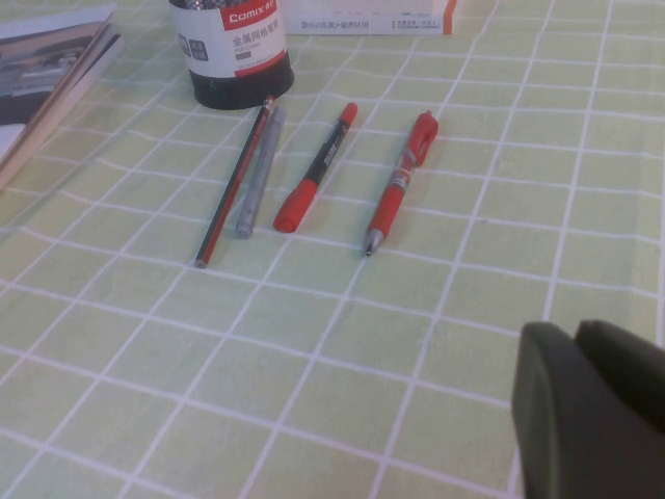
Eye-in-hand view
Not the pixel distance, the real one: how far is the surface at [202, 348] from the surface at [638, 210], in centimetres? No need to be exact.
About 24 cm.
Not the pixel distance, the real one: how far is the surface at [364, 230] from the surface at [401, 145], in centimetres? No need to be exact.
About 9 cm.
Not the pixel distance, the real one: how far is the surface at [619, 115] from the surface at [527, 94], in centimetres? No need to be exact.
About 7 cm.
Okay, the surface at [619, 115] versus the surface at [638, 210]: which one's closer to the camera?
The surface at [638, 210].
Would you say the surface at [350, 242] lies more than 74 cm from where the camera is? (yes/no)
No.
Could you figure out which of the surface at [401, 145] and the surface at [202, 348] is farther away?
The surface at [401, 145].
